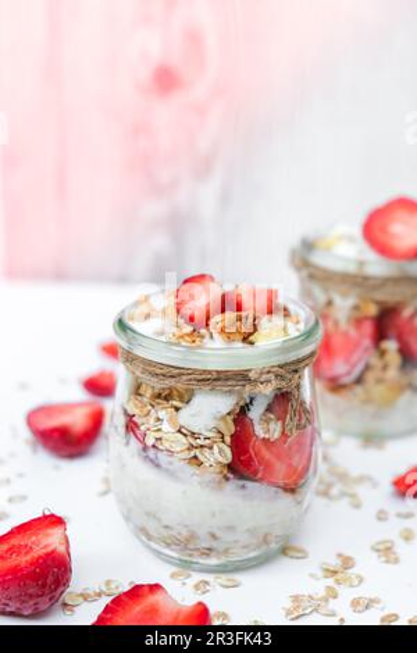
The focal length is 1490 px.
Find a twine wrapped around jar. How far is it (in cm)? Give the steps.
Location: (231, 381)
Opposite edges: (121, 361), (300, 392)
Apparent size = √((300 - 121)² + (392 - 361)²) = 182 px
Real size ≈ 6.4 cm
Distance from the camera = focal length × real size / apparent size = 1490 × 6.4 / 182 = 52.4 cm
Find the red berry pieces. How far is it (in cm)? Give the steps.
Location: (152, 609)
Opposite edges: (104, 607), (209, 612)
Apparent size = √((209 - 104)² + (612 - 607)²) = 105 px
Real size ≈ 3.5 cm
Distance from the camera = focal length × real size / apparent size = 1490 × 3.5 / 105 = 49.7 cm
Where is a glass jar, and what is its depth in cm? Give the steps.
Location: (224, 460)
Opposite edges: (205, 568), (221, 349)
Apparent size = √((221 - 205)² + (568 - 349)²) = 220 px
Real size ≈ 7.8 cm
Distance from the camera = focal length × real size / apparent size = 1490 × 7.8 / 220 = 52.8 cm
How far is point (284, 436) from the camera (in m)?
0.525
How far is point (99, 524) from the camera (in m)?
0.571
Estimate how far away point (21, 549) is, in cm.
51.6
